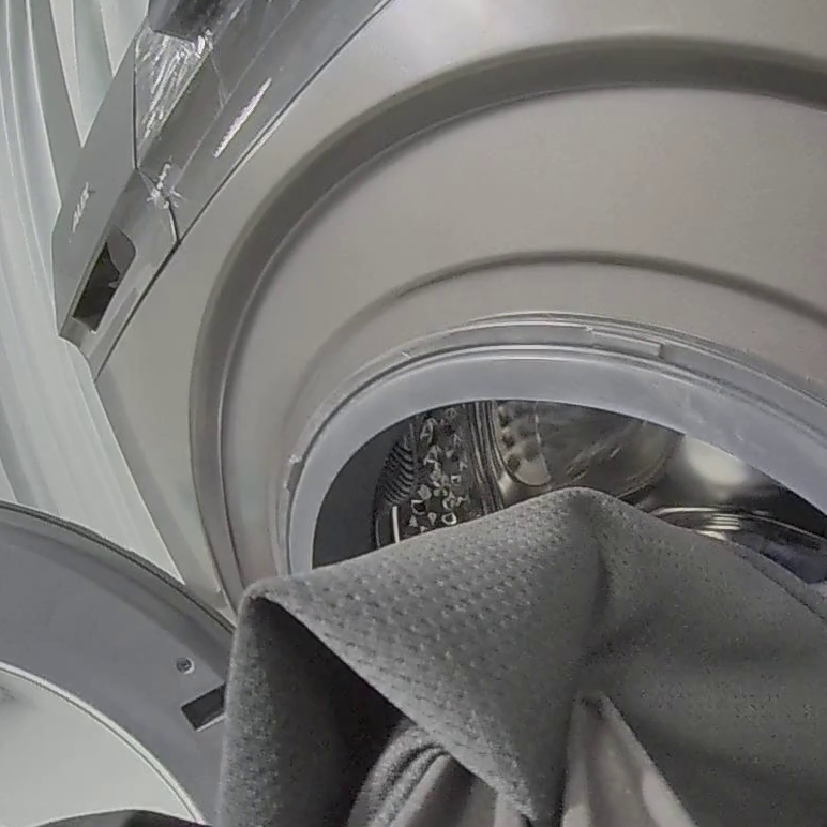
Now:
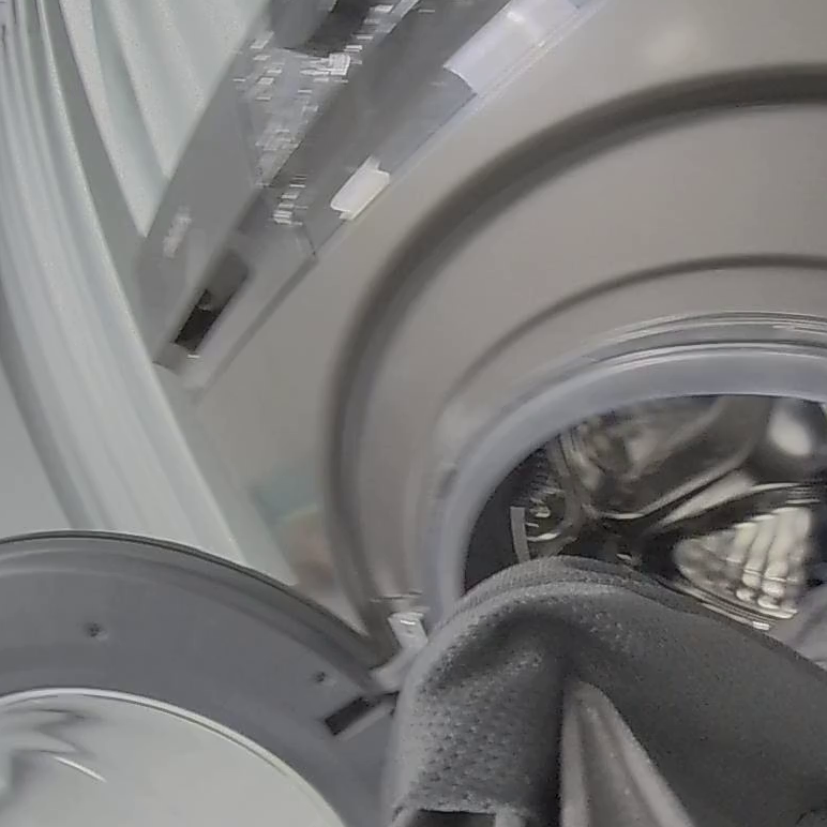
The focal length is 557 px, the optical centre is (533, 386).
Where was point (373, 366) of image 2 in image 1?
[236, 351]
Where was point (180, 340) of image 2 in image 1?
[79, 314]
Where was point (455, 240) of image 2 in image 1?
[302, 223]
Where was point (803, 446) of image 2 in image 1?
[721, 471]
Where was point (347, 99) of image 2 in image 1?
[206, 79]
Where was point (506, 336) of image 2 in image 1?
[346, 326]
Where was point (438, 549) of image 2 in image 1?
[288, 543]
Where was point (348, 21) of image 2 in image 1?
[210, 4]
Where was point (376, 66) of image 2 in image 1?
[228, 48]
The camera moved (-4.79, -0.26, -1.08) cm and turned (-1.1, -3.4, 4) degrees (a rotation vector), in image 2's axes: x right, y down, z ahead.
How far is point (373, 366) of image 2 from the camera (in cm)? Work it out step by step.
Same point in image 1: (236, 351)
Lens distortion: too large to triangulate
Estimated depth ≈ 25.5 cm
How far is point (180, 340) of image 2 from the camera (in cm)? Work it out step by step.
Same point in image 1: (79, 314)
Lens distortion: too large to triangulate
Estimated depth ≈ 33.1 cm
